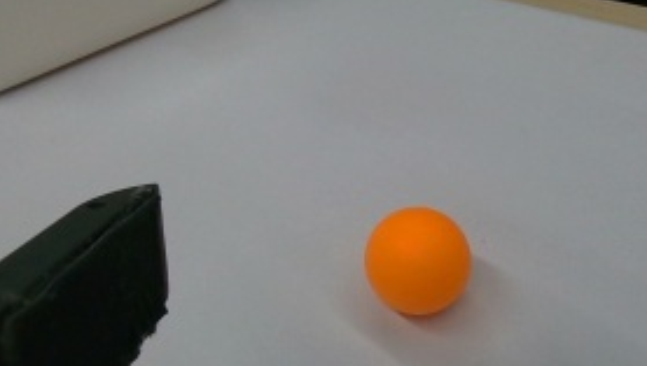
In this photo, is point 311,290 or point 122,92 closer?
point 311,290

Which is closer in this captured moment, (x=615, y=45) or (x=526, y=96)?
(x=526, y=96)

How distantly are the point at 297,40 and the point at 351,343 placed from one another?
264 millimetres

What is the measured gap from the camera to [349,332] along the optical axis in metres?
0.199

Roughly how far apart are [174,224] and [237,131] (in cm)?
7.8

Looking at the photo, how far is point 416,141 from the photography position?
0.929 feet

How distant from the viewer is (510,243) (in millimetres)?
221

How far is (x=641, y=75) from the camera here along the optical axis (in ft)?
1.007

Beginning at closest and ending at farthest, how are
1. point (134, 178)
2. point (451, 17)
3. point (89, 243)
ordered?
point (89, 243) < point (134, 178) < point (451, 17)

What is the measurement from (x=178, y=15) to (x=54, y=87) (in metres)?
0.118

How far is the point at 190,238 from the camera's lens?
247mm

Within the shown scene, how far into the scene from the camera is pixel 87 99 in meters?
0.361

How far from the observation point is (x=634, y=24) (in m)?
0.386

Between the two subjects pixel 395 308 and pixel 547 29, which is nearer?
pixel 395 308

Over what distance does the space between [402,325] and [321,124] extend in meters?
0.144

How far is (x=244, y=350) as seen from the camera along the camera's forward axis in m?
0.199

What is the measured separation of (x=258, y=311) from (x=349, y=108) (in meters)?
0.149

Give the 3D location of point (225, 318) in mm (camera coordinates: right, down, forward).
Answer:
(-39, 55, 212)

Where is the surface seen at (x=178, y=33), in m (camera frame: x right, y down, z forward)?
(-0.119, -0.124, 0.425)

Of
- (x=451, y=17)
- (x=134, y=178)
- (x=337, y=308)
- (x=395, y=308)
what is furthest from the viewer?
(x=451, y=17)

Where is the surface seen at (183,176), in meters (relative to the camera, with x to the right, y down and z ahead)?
(-0.076, -0.004, 0.284)

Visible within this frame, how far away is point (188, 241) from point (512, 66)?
9.23 inches

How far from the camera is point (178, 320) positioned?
0.700 ft
